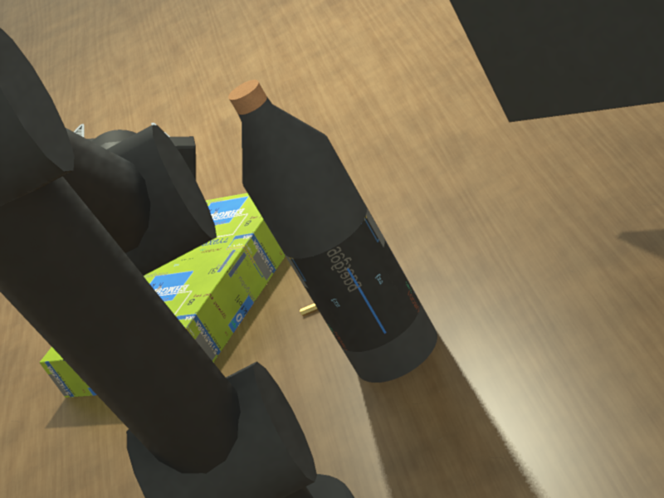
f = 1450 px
the depth at the bottle seen at (x=330, y=240) in feet? Round it.
Answer:
Around 4 ft.
the depth at the surface at (x=411, y=310) in feet? Round it.
Answer:
Around 4 ft.
the depth at the surface at (x=75, y=23) in feet? Round it.
Answer:
Around 10 ft.
the depth at the surface at (x=467, y=378) in feet? Round it.
Answer:
Around 4 ft.
the depth at the surface at (x=251, y=84) in feet? Round it.
Answer:
Around 4 ft.
